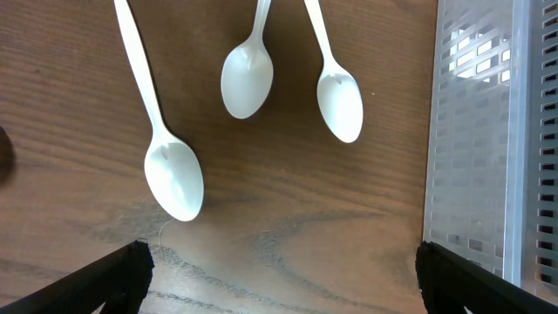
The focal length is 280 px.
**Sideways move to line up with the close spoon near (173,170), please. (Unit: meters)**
Left: 0.076 m.

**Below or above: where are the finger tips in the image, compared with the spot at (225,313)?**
Above.

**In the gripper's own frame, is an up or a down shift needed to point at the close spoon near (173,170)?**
Down.

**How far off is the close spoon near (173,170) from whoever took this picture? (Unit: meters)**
0.198 m.

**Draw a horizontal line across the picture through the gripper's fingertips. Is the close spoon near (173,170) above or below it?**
Above.

